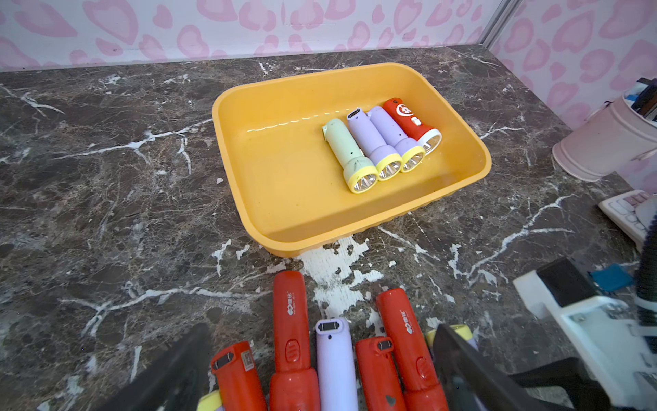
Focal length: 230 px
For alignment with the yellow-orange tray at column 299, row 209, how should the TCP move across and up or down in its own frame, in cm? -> 3.1 cm to the left, 6.6 cm down
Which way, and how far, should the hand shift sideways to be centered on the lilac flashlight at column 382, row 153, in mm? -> 89 mm to the right
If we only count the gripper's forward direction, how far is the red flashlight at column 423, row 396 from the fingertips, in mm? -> 52 mm
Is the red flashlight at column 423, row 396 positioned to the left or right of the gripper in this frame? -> Right
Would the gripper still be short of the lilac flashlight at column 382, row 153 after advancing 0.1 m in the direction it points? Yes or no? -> Yes
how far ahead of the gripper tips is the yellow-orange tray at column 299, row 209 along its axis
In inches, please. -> 8.9 in
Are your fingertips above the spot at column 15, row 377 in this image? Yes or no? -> Yes
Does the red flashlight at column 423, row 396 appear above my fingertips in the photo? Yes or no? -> No
